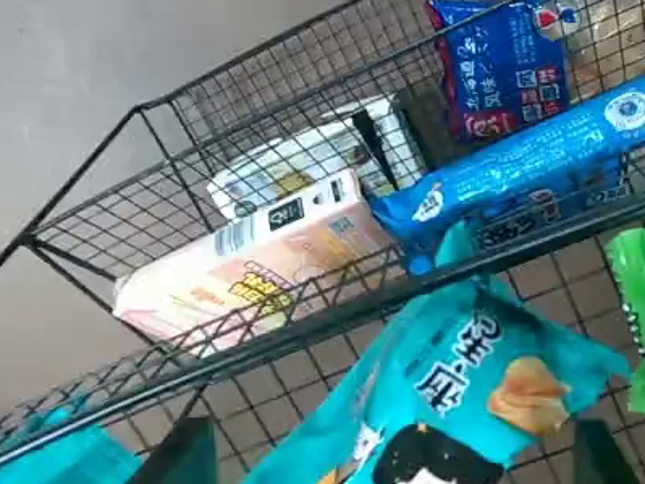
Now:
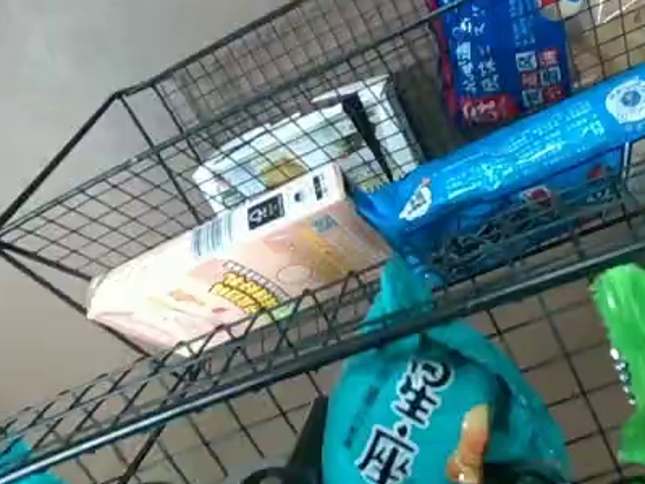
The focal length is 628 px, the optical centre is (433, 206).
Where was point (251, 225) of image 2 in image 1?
[272, 226]
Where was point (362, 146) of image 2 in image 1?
[368, 158]
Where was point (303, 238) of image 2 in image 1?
[320, 239]
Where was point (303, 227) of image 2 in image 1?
[320, 228]
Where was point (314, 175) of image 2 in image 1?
[331, 180]
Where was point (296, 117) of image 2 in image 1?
[307, 131]
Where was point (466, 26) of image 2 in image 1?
[470, 46]
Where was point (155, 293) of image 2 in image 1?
[178, 292]
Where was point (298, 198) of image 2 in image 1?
[316, 201]
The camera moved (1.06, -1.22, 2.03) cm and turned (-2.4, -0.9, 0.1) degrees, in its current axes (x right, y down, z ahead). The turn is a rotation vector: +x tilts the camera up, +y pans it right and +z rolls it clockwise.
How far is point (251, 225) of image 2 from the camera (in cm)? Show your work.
Same point in image 1: (272, 226)
Lens distortion: small
Corrected for the turn = (272, 226) rotated by (2.4, 0.9, -0.1) degrees = (283, 200)
Shift in x = 283 - 251 = 32 px
Pixels from centre = 283 - 433 = -150 px
Depth = (focal length · move right - pixels from centre · move ahead) / shift = (628 · 1.06 - (-150) · 2.03) / 32 = (665.68 - (-304.5)) / 32 = 970.18 / 32 = 30.3 cm
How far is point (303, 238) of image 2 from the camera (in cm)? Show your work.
Same point in image 1: (320, 239)
Lens distortion: small
Corrected for the turn = (320, 239) rotated by (2.4, 0.9, -0.1) degrees = (330, 213)
Shift in x = 330 - 303 = 27 px
Pixels from centre = 330 - 433 = -103 px
Depth = (focal length · move right - pixels from centre · move ahead) / shift = (628 · 1.06 - (-103) · 2.03) / 27 = (665.68 - (-209.09)) / 27 = 874.77 / 27 = 32.4 cm
